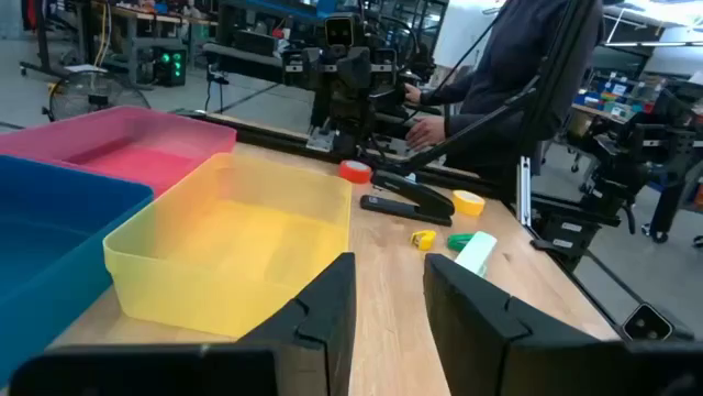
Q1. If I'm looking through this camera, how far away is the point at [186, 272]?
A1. 25.8 centimetres

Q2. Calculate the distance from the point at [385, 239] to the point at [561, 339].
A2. 44.2 centimetres

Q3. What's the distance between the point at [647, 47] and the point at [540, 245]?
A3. 543.2 centimetres

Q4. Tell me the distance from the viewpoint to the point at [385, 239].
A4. 49.8 centimetres

